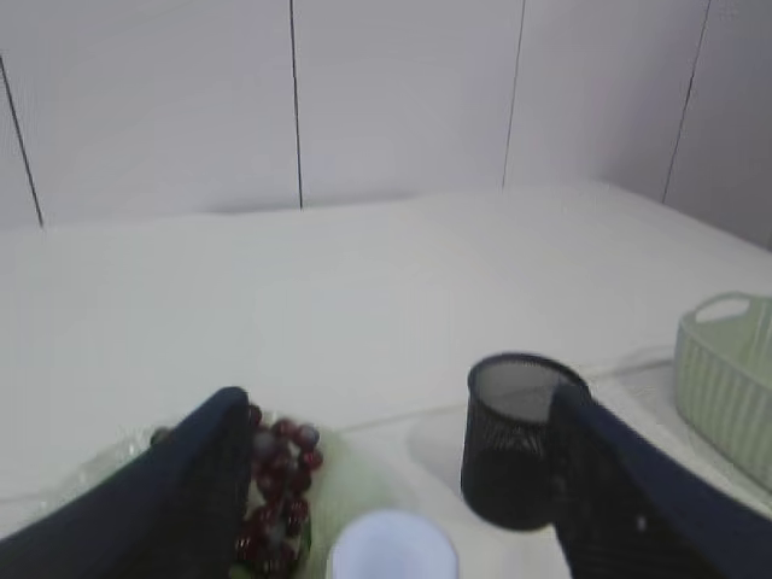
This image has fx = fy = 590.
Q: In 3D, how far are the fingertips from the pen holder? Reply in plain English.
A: Looks like 30 cm.
